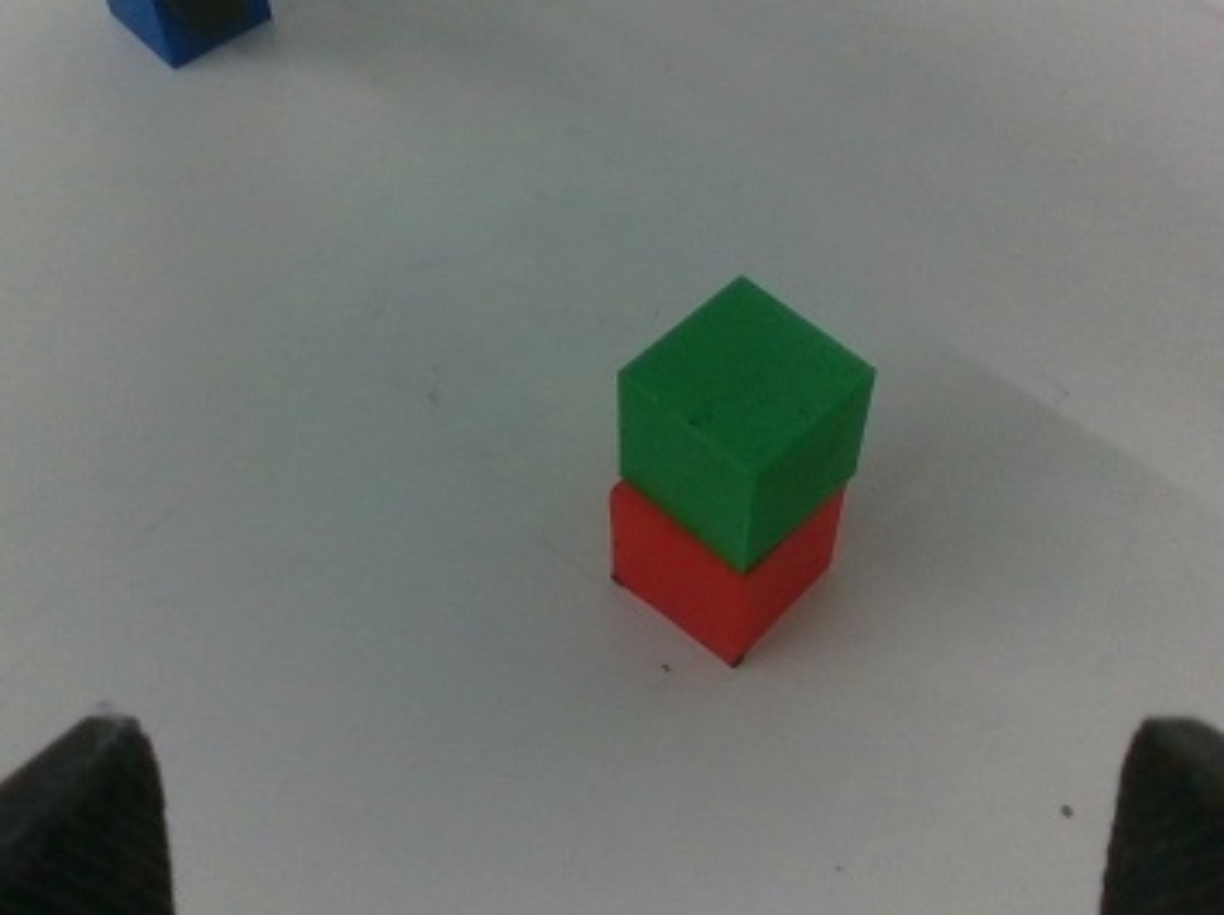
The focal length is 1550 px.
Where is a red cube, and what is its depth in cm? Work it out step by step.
Position in the image: (725, 601)
Edge pixels: (616, 573), (815, 580)
Apparent size = sqrt((815 - 616)^2 + (580 - 573)^2) = 199 px
Physical size: about 6.1 cm
Distance from the camera = focal length * physical size / apparent size = 1550 * 6.1 / 199 = 47.5 cm
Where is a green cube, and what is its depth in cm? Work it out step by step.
Position in the image: (745, 392)
Edge pixels: (666, 508), (814, 328)
Apparent size = sqrt((814 - 666)^2 + (508 - 328)^2) = 233 px
Physical size: about 6.5 cm
Distance from the camera = focal length * physical size / apparent size = 1550 * 6.5 / 233 = 43.2 cm
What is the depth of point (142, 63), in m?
0.649
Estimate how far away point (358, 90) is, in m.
0.635
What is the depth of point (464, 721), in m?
0.465
